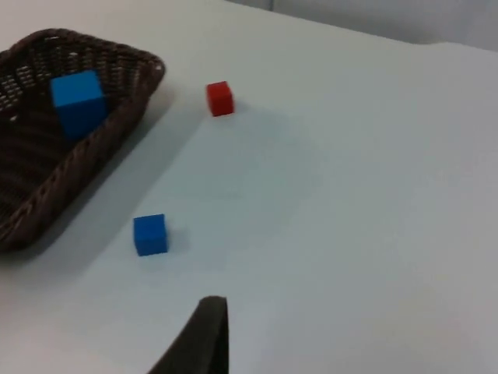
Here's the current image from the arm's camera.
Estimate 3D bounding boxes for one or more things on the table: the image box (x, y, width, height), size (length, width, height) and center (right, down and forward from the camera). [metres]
1. small blue cube: [134, 214, 34, 42]; [0.029, 0.028, 0.029]; [-0.093, 0.049, 0.454] m

